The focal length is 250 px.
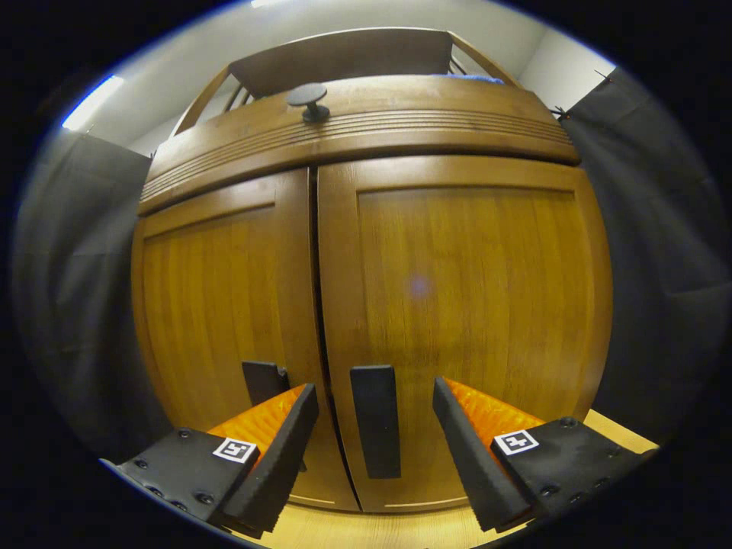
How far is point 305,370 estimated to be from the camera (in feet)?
0.624

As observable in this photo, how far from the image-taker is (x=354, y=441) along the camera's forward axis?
7.13 inches

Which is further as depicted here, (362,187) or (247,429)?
(362,187)

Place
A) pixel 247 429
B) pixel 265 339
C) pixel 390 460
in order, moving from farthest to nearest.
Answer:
pixel 265 339 > pixel 390 460 > pixel 247 429

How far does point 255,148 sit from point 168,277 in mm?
187

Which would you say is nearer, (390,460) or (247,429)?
(247,429)

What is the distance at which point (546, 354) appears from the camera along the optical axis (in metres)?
0.159

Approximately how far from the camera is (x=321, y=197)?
19.1 centimetres

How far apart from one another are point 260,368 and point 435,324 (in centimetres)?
13.7

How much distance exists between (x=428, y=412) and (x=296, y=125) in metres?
0.332

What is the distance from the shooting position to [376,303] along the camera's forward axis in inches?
7.17

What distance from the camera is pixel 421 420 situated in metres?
0.172

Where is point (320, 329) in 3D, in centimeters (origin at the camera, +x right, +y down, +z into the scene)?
(-3.8, 5.2, 19.5)

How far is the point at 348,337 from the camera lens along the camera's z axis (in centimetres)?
18.4

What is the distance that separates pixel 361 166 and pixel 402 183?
0.039 metres

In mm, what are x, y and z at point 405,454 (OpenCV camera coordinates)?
(38, 197, 172)

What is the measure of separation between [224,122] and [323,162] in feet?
0.586

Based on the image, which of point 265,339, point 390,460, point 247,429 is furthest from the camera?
point 265,339

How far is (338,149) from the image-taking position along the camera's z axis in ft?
0.623

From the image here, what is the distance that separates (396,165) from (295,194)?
90 mm

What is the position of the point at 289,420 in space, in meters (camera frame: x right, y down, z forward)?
(-0.038, 0.081, 0.096)

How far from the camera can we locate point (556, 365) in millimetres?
156

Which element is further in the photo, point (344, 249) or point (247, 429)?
point (344, 249)
